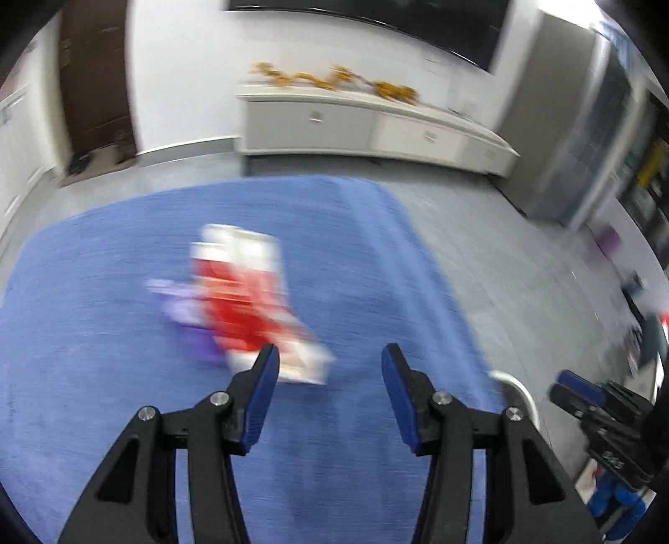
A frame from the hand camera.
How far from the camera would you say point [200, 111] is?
Close to 941 millimeters.
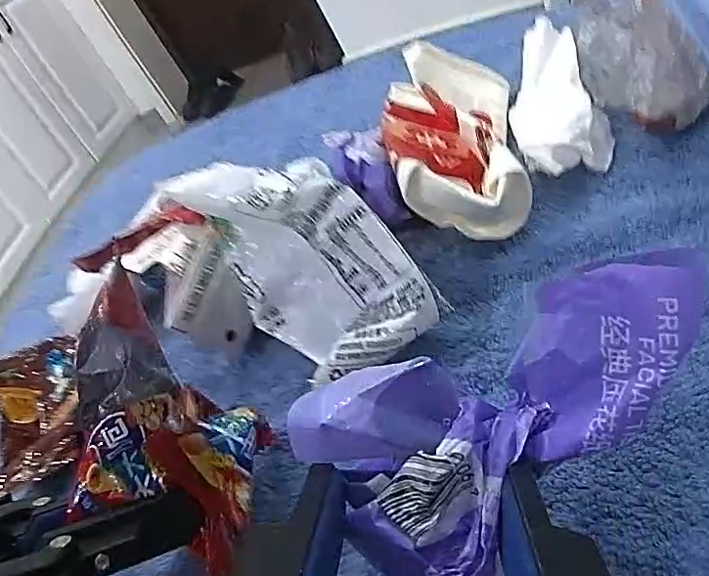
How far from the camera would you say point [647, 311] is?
Close to 111 millimeters.
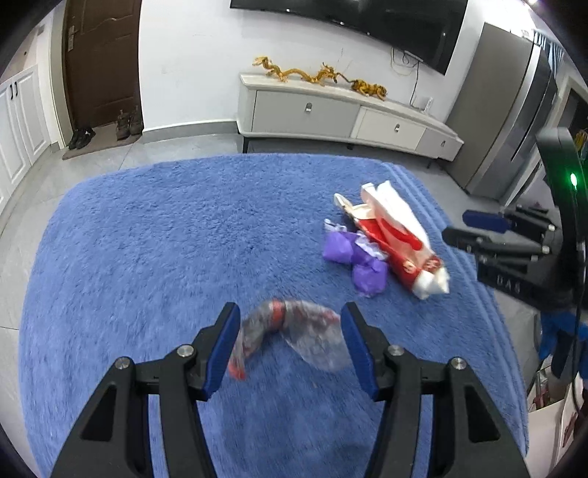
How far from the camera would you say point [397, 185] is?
Close to 312 millimeters.
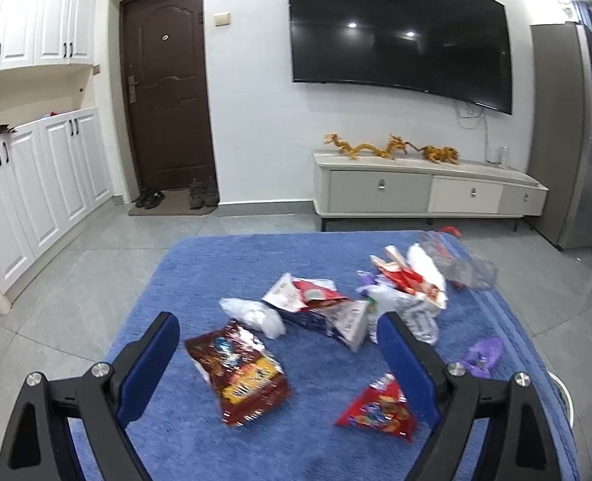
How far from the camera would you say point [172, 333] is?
Close to 95 millimeters.
